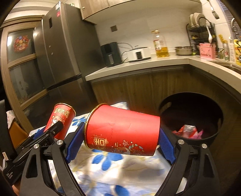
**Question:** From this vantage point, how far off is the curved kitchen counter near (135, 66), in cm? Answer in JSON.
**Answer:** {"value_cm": 71.8}

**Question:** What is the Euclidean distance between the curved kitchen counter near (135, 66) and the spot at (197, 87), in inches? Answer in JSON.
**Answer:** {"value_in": 21.0}

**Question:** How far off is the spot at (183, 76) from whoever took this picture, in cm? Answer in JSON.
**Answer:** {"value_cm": 64.4}

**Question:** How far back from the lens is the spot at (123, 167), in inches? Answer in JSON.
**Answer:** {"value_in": 7.5}

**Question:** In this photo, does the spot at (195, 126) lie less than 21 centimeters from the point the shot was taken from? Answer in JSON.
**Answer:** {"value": false}

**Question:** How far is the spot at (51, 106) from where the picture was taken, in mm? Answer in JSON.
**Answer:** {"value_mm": 1154}

